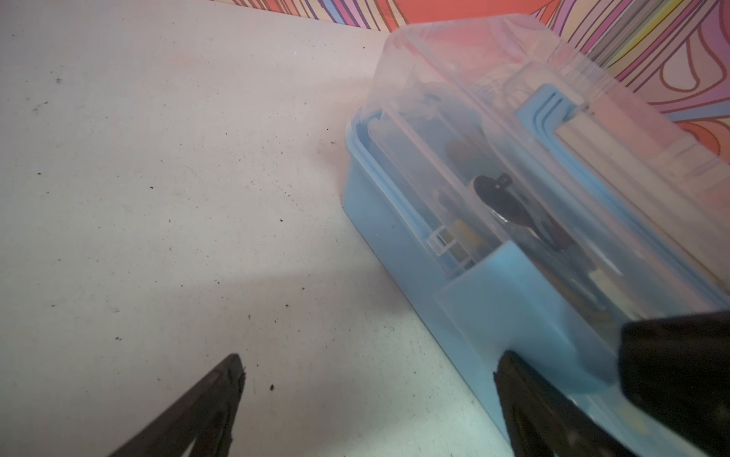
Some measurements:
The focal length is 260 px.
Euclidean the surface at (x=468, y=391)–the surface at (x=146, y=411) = 7.3 inches.
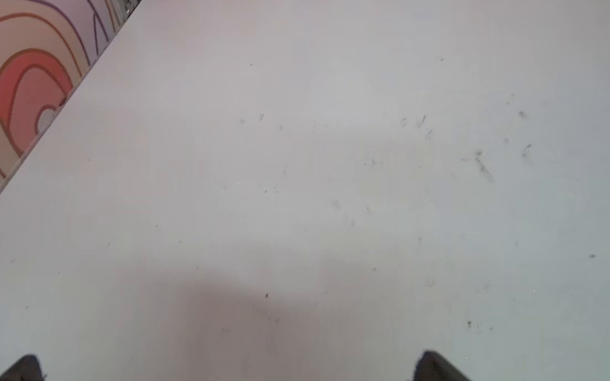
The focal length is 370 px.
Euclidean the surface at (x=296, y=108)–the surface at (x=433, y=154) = 3.7 inches.
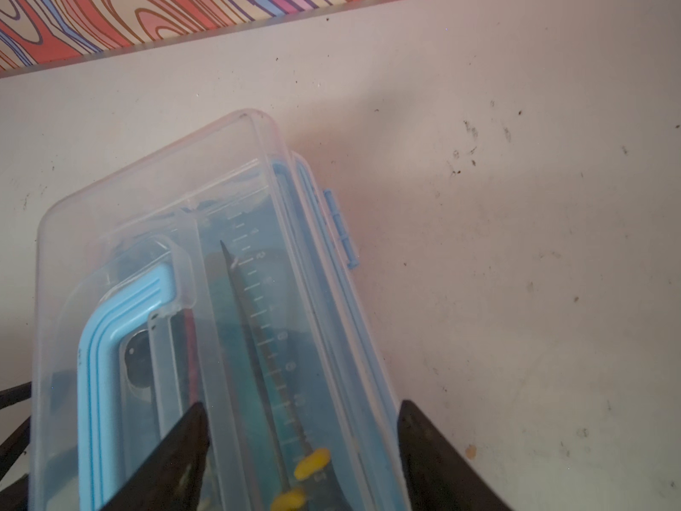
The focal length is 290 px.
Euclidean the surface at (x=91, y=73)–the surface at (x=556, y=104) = 21.2 inches.
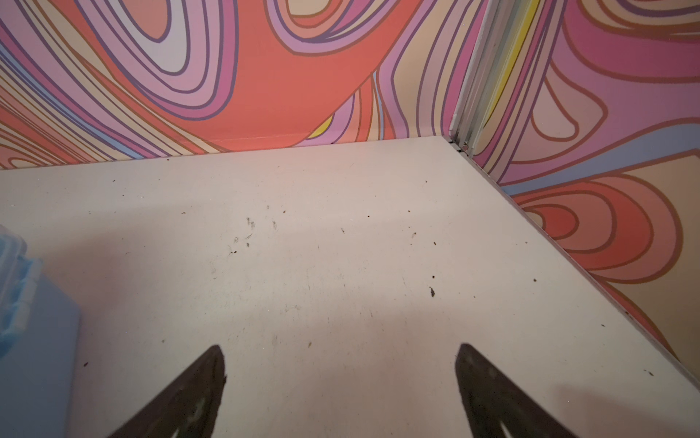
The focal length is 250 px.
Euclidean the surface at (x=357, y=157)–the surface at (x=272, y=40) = 7.4 inches.
